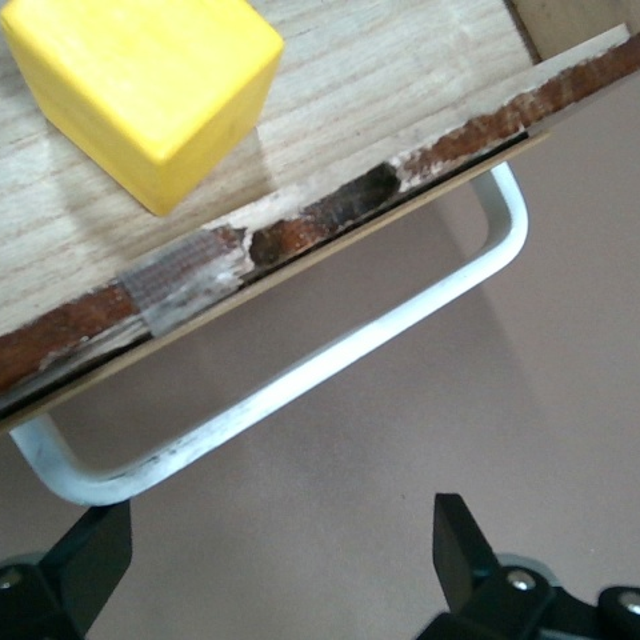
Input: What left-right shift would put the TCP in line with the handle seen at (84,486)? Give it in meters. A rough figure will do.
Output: Close to 0.05 meters to the left.
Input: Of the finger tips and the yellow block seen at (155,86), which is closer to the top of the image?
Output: The yellow block seen at (155,86) is closer to the top edge than the finger tips.
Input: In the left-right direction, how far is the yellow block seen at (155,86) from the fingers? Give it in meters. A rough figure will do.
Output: About 0.03 meters to the left, I think.
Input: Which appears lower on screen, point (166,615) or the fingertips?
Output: Point (166,615) is lower in the image.
